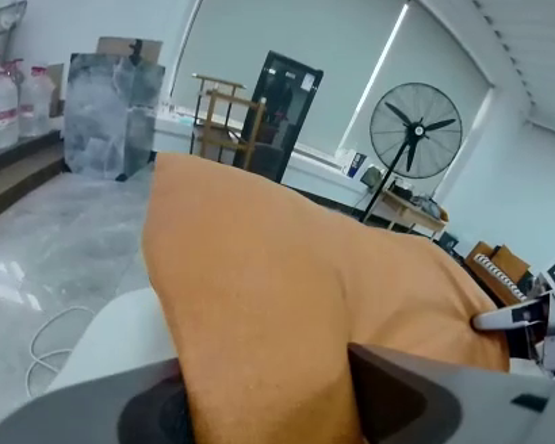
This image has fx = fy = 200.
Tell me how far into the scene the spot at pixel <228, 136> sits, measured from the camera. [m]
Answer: About 1.218m from the camera.
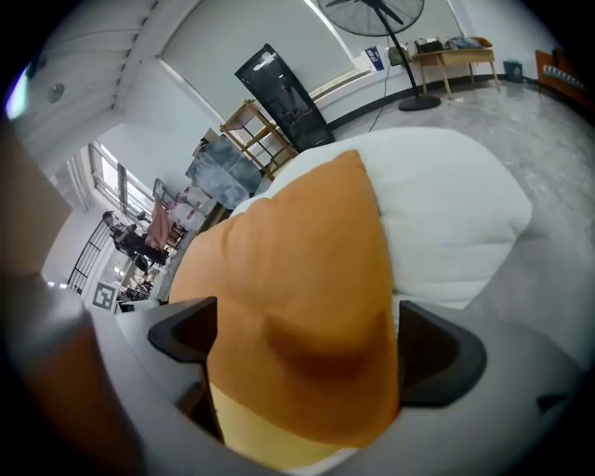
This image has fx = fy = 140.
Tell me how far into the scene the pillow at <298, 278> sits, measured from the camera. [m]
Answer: About 0.128m from the camera.
